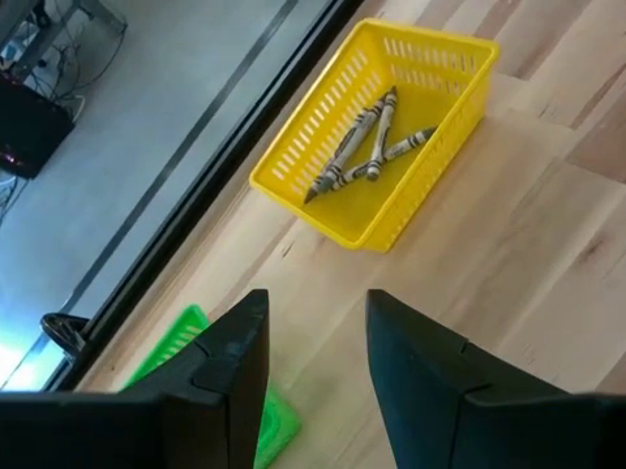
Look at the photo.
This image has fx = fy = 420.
* **pixel x=344, y=382-pixel x=292, y=159 closer to camera:** pixel x=344, y=382
* **pixel x=240, y=216 depth estimate (centimetres):** 38
* **pixel x=18, y=446 to pixel x=292, y=159 dist (centimetres):** 31
* **range to pixel x=175, y=143 (centimetres):** 197
* **estimated depth of pixel x=18, y=446 (centimetres):** 3
* **est. distance pixel x=240, y=216 to pixel x=617, y=71 (centimetres):** 29
* **d(pixel x=333, y=284, pixel x=175, y=143) (centimetres):** 185
* **camera range to pixel x=617, y=71 (centimetres):** 28
